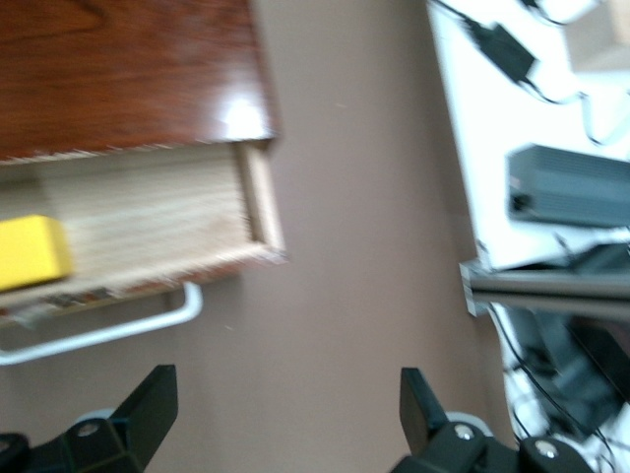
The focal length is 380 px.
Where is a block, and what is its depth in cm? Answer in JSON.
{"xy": [31, 252], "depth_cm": 28.9}
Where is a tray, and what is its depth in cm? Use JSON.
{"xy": [148, 212], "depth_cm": 36.2}
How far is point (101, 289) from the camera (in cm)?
30.3
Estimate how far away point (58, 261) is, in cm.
30.5
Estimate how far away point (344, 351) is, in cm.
53.4
